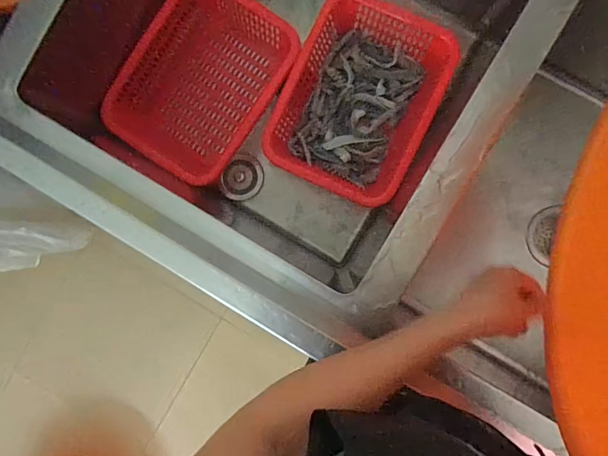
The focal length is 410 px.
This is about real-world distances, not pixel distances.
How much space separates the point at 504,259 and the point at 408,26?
1.456 ft

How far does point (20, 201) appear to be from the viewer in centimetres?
86.7

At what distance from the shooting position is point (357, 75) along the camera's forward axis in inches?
28.20

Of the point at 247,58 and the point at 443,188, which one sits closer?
the point at 443,188

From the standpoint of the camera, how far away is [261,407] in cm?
35.0

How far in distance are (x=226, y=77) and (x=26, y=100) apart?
1.072ft

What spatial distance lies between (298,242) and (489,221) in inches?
14.22

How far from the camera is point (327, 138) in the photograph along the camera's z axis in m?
0.73

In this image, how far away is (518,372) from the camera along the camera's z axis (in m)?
0.71

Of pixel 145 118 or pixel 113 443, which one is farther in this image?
pixel 113 443

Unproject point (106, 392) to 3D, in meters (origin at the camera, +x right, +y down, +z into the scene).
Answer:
(-0.699, 0.583, 1.483)

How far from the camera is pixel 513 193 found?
750 mm

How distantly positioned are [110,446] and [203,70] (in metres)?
1.45

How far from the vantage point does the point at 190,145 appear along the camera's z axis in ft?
2.49

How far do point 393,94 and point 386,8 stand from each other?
136mm

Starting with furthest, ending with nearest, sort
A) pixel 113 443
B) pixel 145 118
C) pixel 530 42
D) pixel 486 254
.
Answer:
pixel 113 443, pixel 486 254, pixel 145 118, pixel 530 42

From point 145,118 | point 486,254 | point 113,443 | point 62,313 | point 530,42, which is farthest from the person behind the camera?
point 113,443

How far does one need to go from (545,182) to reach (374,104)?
0.33 m

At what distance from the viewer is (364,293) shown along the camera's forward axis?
0.50 metres

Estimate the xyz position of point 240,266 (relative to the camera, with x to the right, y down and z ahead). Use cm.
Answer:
(-7.5, 4.5, 48.9)

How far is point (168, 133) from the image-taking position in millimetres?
733

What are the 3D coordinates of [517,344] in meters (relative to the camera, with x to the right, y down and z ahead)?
(0.377, 0.206, 0.741)

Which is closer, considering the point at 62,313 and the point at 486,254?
the point at 486,254
